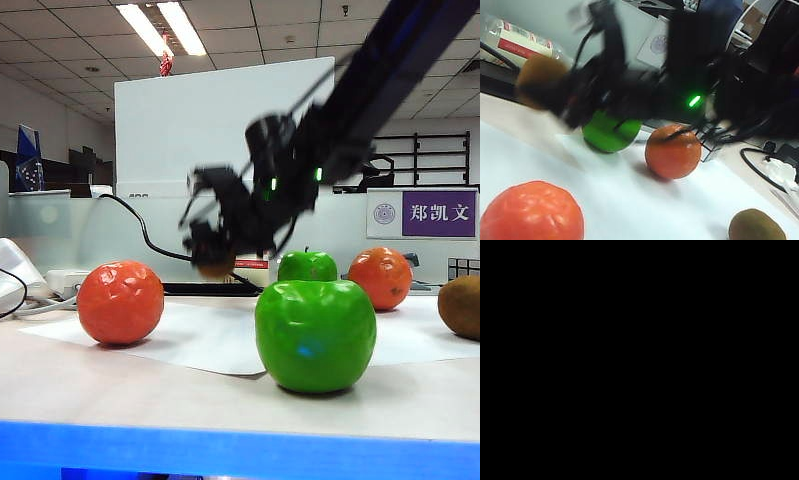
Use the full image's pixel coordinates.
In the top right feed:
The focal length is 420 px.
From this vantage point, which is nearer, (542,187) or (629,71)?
(542,187)

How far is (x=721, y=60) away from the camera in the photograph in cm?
40.2

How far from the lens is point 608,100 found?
0.43 m

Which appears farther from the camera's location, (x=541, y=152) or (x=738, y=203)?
(x=738, y=203)

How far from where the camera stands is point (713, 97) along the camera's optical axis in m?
0.41

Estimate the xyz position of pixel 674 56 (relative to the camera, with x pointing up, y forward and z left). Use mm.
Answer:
(62, 414, -34)

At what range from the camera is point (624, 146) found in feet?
1.86

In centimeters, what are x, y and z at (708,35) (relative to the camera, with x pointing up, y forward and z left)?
(7.8, 39.8, -6.4)

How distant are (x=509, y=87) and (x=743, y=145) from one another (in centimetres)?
61.2

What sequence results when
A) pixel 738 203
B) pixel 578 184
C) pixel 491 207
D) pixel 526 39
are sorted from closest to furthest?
pixel 491 207
pixel 578 184
pixel 526 39
pixel 738 203

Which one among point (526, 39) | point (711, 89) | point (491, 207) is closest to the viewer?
point (491, 207)

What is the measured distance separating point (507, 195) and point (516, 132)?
0.734 feet

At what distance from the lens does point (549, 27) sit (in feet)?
2.26

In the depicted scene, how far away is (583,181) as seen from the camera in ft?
1.58

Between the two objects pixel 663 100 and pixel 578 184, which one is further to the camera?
pixel 578 184

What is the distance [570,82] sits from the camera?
1.374 feet

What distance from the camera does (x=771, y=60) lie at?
1164mm

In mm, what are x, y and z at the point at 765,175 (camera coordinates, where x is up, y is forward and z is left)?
(-114, 865, -255)

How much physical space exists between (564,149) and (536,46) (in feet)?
0.62

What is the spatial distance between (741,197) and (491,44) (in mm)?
463

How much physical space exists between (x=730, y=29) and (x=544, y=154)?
247mm

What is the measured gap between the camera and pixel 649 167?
0.59 metres

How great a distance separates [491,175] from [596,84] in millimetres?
137
